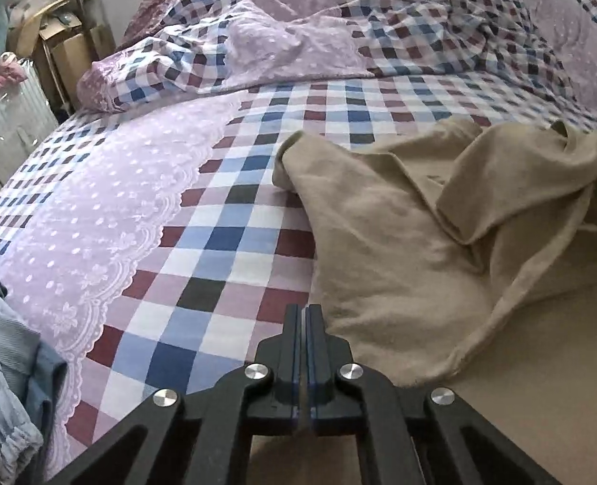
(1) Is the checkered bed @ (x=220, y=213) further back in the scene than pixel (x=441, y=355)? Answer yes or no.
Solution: Yes.
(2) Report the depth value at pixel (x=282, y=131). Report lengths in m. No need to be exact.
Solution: ~0.30m.
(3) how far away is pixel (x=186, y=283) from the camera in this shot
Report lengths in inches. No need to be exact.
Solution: ~7in.
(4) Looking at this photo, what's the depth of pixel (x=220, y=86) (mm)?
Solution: ~410mm.
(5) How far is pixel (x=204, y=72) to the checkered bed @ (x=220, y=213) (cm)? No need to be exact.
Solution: ~35cm.
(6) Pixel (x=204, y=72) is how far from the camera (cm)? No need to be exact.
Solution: ~42cm.
